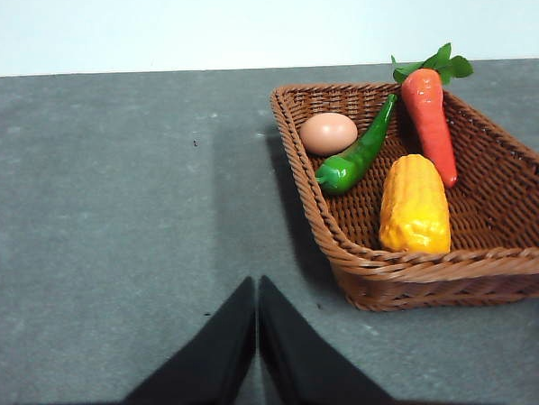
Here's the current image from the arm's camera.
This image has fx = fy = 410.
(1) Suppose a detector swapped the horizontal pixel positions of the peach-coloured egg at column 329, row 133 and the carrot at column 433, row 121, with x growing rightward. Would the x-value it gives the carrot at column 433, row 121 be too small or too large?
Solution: Too small.
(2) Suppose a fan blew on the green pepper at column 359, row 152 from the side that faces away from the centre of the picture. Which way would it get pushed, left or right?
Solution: Left.
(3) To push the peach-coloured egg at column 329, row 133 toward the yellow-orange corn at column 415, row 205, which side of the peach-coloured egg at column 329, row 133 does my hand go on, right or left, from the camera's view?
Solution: Left.
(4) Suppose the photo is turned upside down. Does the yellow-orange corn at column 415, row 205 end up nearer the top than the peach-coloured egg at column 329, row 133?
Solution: Yes.
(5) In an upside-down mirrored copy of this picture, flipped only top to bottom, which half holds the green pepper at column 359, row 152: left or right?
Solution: Right.
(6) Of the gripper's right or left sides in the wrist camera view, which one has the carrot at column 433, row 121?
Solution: Right.
